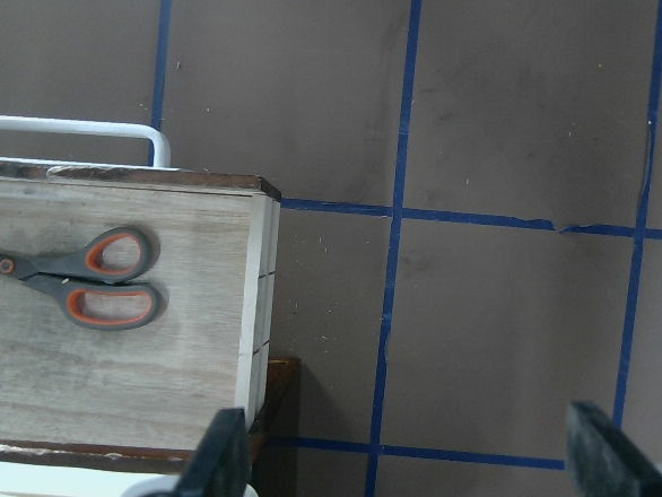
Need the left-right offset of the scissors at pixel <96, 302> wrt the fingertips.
21.7 cm to the left
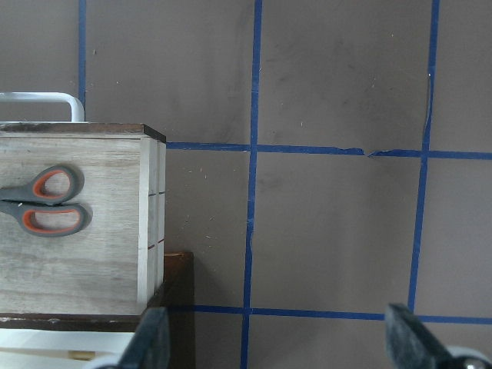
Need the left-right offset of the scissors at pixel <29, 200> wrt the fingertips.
25.1 cm to the left
